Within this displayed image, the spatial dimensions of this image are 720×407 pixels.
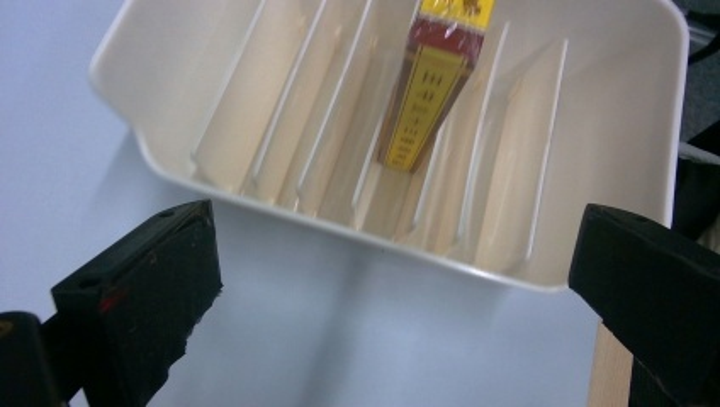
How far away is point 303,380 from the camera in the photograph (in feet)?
0.669

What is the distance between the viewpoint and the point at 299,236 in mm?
224

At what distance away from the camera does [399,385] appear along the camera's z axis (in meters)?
0.205

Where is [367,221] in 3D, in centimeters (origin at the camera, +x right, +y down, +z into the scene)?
(0.5, 1.1, 22.8)

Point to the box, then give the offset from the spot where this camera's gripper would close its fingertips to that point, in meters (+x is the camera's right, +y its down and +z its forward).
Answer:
[433,87], offset (0.019, -0.053, 0.031)

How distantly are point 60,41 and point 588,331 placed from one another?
1.291ft

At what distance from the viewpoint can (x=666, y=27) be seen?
16.8 centimetres

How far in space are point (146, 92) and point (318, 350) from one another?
0.525 ft

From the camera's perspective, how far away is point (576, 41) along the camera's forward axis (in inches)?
7.86

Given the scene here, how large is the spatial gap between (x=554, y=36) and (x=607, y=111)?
5.0 centimetres

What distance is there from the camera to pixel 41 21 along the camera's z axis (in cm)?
25.8

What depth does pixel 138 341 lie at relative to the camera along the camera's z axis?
0.209 feet

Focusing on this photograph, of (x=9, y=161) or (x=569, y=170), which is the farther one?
(x=9, y=161)

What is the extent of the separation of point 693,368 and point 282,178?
199 millimetres

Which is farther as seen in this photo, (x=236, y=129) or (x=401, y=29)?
(x=401, y=29)

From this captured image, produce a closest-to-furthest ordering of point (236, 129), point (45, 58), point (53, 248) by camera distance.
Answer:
point (236, 129), point (53, 248), point (45, 58)

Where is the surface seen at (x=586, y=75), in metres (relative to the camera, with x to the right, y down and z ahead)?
(0.131, -0.074, 0.211)

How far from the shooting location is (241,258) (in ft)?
0.721
